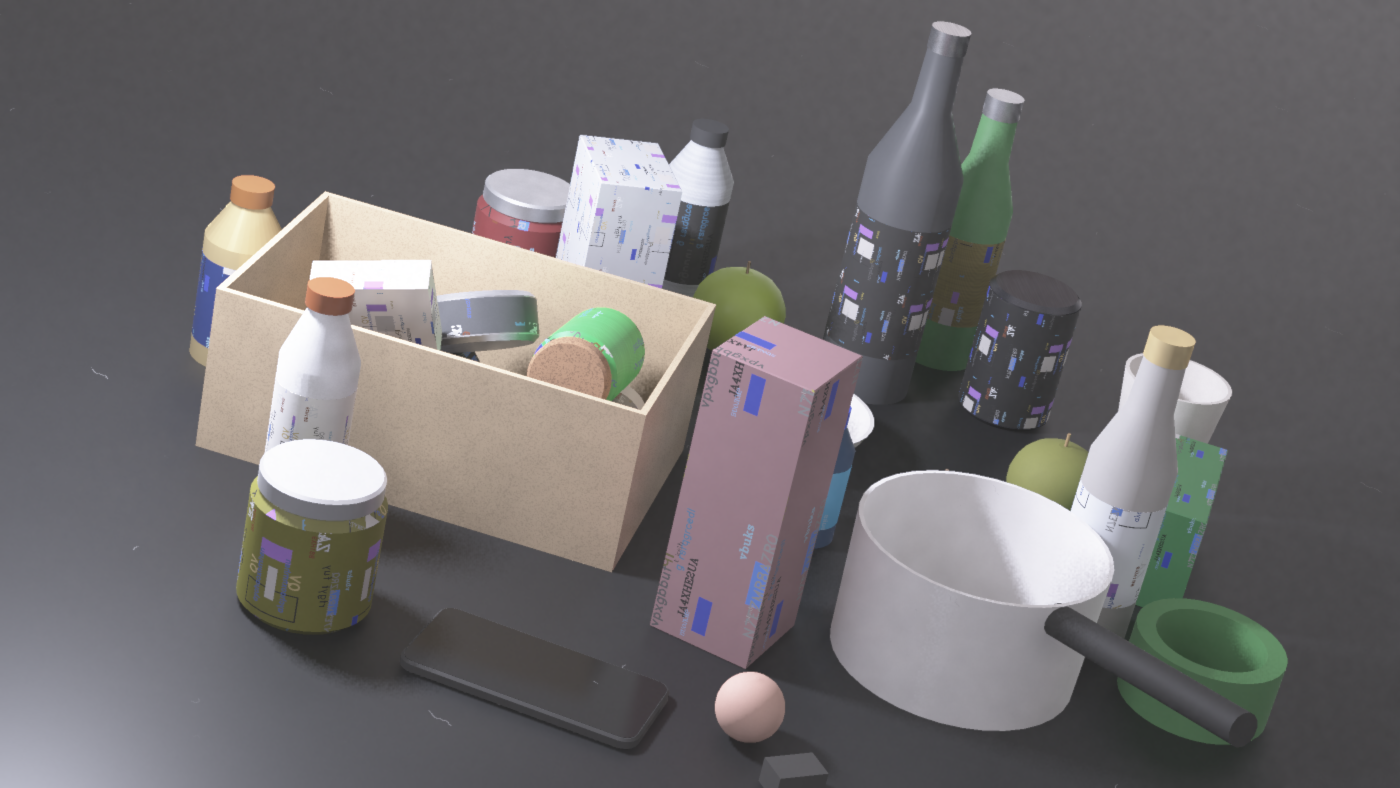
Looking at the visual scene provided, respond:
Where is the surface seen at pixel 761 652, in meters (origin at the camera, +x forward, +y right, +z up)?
(1.692, 0.040, -0.167)

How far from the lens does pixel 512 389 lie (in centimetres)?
171.3

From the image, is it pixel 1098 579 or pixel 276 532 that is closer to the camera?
pixel 276 532

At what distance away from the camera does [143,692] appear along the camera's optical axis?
1520 millimetres

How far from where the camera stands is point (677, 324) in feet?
6.182

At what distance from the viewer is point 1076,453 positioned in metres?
1.909

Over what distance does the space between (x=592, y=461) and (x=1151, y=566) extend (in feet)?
1.357

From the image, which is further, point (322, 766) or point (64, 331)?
point (64, 331)

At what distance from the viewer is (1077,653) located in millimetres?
1679

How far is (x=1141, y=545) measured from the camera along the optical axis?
1744 millimetres

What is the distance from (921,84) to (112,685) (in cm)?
79.3

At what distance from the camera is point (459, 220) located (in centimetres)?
222.0

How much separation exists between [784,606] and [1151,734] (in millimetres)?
254

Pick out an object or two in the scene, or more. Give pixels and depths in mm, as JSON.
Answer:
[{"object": "can", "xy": [487, 320], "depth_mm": 1797}, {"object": "jar", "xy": [591, 354], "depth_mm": 1753}]

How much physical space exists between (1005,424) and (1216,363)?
11.89 inches

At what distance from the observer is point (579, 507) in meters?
1.736

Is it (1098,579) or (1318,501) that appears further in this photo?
(1318,501)

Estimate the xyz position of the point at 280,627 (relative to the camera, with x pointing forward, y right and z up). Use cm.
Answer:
(160.1, -25.7, -14.3)
